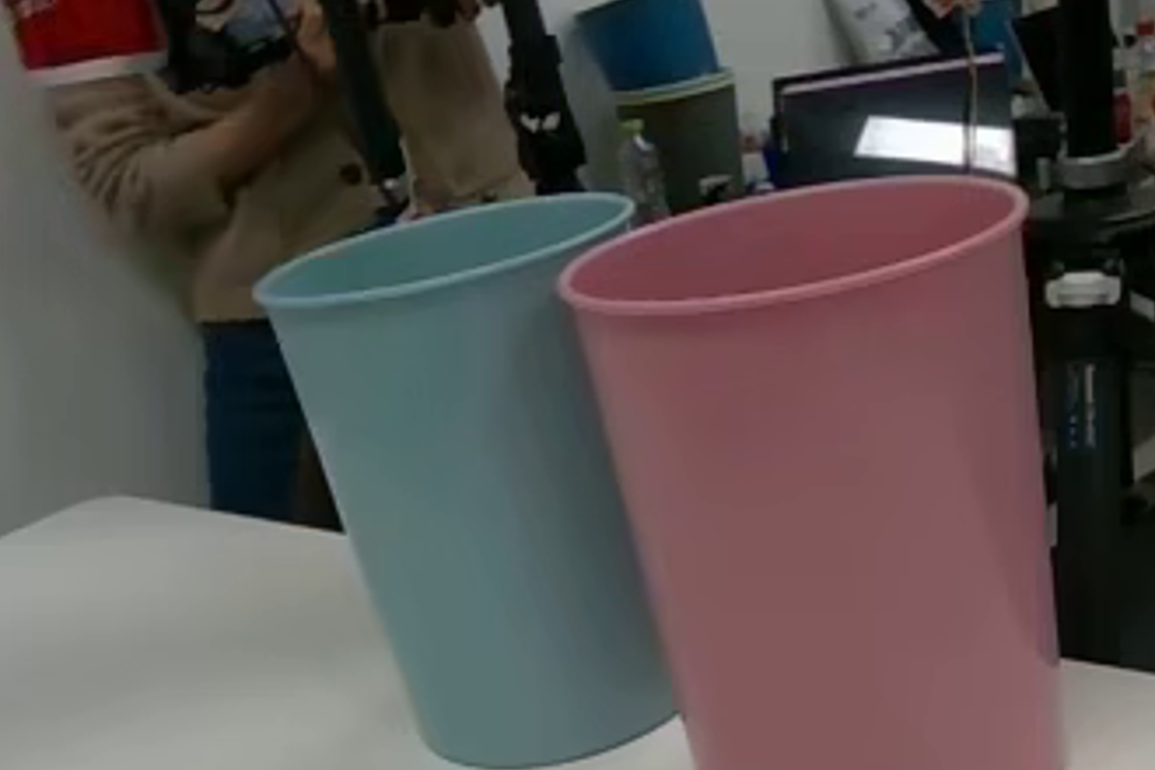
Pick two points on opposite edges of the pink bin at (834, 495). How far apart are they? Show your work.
Real span ≈ 14.2 cm
Edge pixels: (639, 544), (1044, 515)
Span in the image = √((1044 − 639)² + (544 − 515)²) = 406 px
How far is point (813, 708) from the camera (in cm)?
47.4
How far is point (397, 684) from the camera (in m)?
0.709
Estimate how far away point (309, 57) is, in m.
1.387
